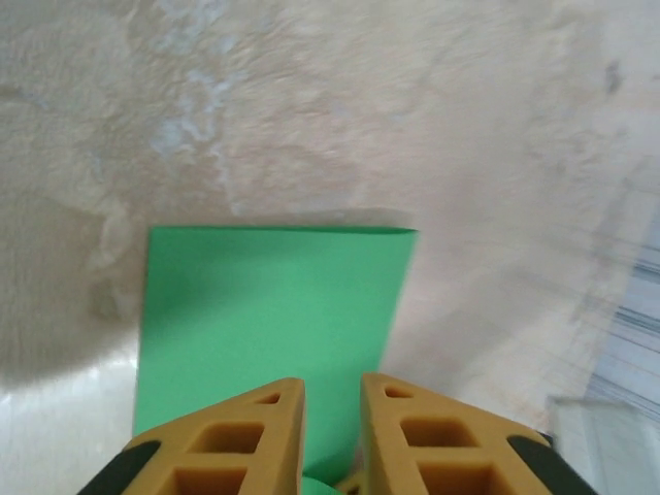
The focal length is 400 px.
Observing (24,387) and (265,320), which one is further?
(265,320)

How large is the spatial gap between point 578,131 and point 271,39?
0.225m

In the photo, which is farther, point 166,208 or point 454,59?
point 454,59

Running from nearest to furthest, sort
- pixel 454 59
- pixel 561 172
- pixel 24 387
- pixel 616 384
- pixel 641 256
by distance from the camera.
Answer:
pixel 24 387
pixel 454 59
pixel 561 172
pixel 641 256
pixel 616 384

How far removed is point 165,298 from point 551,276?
0.948 feet

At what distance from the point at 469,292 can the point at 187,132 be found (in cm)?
17.1

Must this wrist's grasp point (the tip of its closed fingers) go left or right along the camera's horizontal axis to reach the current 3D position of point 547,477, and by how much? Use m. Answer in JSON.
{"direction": "right", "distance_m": 0.029}

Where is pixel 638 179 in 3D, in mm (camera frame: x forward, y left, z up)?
(389, -306, 64)

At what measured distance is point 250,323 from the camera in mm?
119

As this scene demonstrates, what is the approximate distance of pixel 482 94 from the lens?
0.534 feet

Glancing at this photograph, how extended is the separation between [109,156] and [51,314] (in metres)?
0.035

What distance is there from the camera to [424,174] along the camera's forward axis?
0.153 metres

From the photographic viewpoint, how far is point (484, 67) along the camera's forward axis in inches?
6.21

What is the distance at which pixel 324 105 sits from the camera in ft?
0.369

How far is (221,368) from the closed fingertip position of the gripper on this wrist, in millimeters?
39

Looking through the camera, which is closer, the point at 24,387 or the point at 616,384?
the point at 24,387

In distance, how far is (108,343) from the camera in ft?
0.305

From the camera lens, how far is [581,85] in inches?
8.89

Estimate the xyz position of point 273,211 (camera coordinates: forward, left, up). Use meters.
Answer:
(0.112, 0.014, 0.009)

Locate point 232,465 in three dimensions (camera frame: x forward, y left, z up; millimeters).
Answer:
(58, 14, -32)

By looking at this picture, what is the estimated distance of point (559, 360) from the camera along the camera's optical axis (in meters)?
0.405

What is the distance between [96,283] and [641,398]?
2.406 ft

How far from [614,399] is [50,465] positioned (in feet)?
2.398

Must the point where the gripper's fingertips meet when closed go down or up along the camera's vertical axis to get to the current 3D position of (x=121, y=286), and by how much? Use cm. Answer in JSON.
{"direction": "up", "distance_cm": 2.5}

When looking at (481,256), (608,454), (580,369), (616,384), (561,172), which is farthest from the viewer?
(616,384)

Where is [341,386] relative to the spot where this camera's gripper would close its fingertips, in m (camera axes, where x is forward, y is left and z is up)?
(0.067, -0.006, -0.022)

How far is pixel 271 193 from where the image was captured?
0.361 ft
